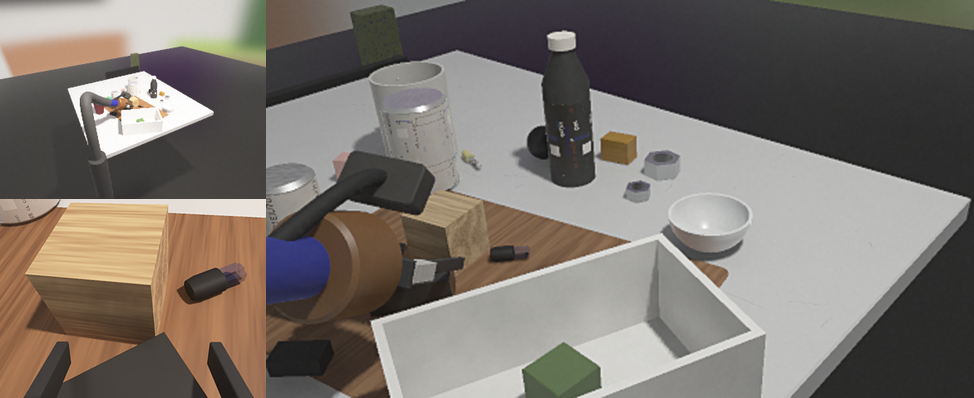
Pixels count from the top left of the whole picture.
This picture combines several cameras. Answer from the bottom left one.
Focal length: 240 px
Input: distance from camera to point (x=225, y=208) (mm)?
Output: 210 millimetres
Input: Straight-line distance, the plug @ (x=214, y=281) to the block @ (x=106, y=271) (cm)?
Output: 7.5 centimetres
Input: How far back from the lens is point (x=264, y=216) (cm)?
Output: 19.7 centimetres
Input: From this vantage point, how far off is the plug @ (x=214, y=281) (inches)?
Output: 5.7 inches
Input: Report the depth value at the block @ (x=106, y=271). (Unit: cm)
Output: 10.1 centimetres
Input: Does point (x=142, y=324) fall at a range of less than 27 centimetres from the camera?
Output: yes
